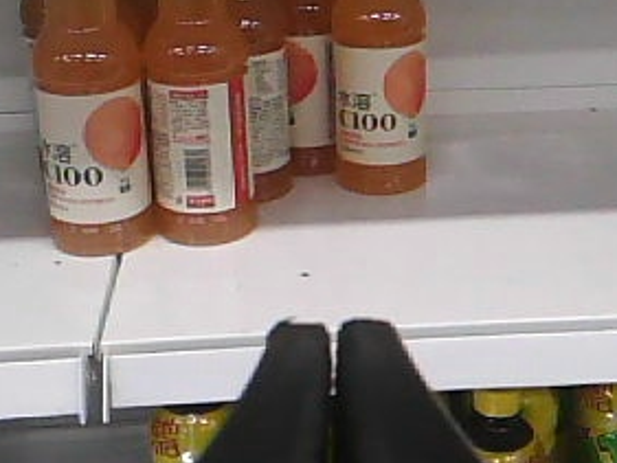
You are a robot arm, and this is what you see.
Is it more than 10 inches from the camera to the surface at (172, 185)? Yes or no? yes
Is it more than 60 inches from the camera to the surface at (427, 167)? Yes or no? no
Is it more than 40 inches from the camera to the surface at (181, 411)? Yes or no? no
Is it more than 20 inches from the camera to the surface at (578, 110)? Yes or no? yes
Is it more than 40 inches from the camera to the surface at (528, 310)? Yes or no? no
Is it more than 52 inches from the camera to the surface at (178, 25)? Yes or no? no
